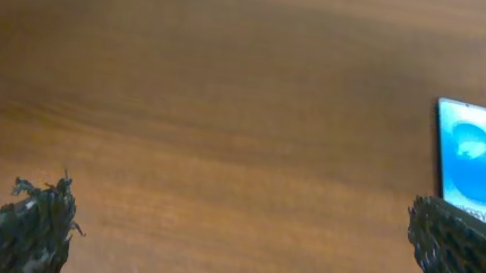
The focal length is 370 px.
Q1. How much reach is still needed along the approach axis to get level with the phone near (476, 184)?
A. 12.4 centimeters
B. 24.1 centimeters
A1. B

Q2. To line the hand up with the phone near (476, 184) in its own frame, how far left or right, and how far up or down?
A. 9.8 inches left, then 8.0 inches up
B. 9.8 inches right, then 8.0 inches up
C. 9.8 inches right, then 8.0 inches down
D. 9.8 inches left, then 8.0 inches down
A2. C

